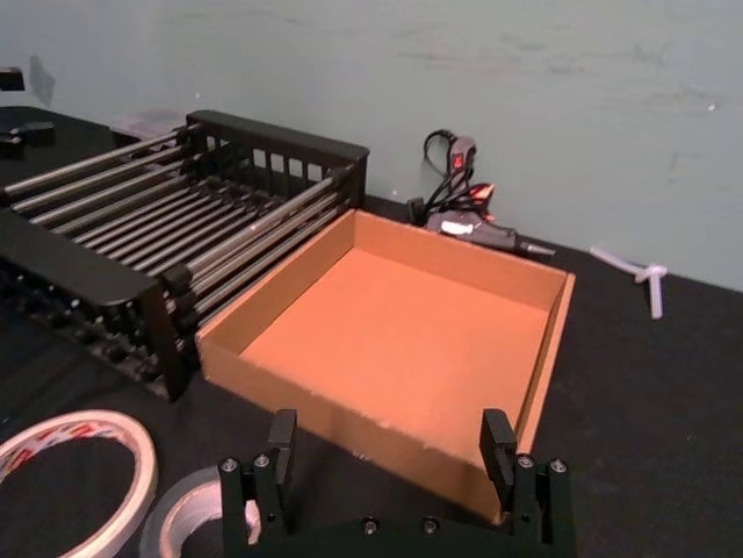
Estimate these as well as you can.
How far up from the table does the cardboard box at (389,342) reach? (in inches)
around 1.5 inches

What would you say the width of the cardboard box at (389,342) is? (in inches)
around 7.9 inches

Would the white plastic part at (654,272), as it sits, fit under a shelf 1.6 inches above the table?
yes

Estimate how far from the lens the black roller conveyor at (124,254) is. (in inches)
around 15.6 inches

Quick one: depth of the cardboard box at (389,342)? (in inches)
around 13.3 inches

